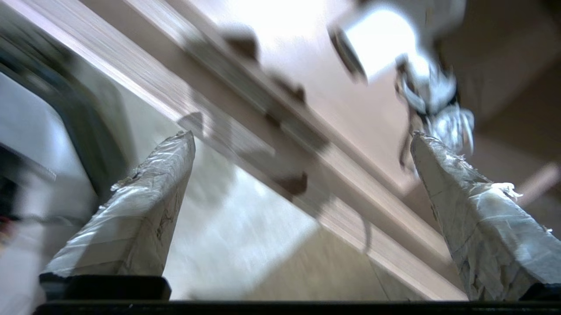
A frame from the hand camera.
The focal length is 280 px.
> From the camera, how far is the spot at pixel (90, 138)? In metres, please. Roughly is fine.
Roughly 0.41m
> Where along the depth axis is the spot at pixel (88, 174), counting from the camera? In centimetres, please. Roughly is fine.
Roughly 41cm
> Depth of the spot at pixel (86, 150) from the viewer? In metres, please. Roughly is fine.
Roughly 0.41m
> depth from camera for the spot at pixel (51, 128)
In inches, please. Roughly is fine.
Roughly 15in
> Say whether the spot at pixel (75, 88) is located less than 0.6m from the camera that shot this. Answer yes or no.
Yes
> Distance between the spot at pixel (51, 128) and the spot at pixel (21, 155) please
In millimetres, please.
Roughly 57mm
